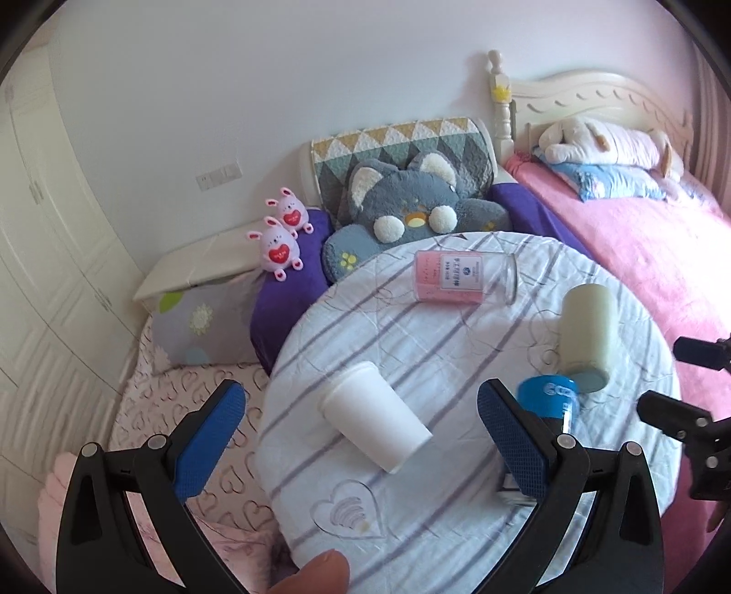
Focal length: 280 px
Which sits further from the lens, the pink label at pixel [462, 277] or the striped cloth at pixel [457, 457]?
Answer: The pink label.
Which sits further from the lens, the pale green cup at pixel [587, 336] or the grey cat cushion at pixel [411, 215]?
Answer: The grey cat cushion.
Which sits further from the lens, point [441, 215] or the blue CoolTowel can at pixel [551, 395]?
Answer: Point [441, 215].
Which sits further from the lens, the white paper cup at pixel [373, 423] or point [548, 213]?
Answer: Point [548, 213].
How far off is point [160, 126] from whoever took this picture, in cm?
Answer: Approx. 91.3 centimeters.
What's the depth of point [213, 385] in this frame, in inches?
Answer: Approx. 34.5 inches.
